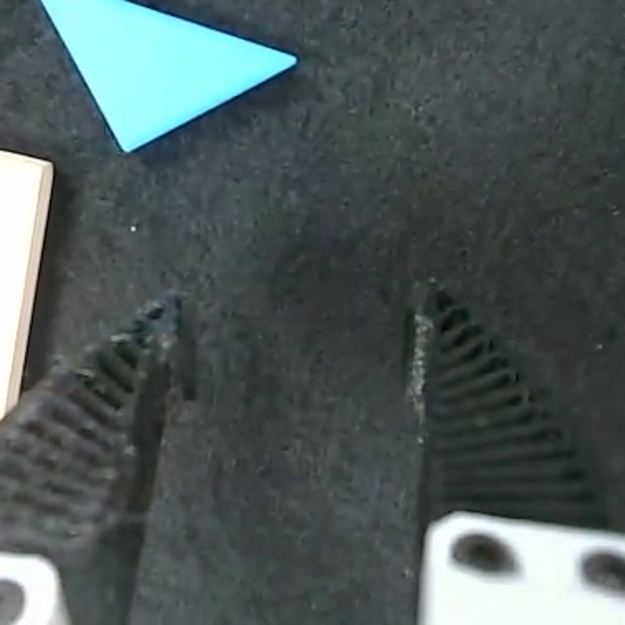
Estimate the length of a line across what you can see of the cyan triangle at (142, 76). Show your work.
Physical size ≈ 2.5 cm
Endpoints: (119, 148), (164, 11)
Size in the image = √((164 − 119)² + (148 − 11)²) = 144 px
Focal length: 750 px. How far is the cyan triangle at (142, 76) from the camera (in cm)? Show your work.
Distance = focal length × physical size ÷ size in the image = 750 × 2.5 ÷ 144 = 13.0 cm
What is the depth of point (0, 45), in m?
0.137
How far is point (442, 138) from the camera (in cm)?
14.1
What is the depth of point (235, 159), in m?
0.141
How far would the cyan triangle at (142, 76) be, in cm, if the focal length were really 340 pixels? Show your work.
Distance = focal length × physical size ÷ size in the image = 340 × 2.5 ÷ 144 = 5.9 cm
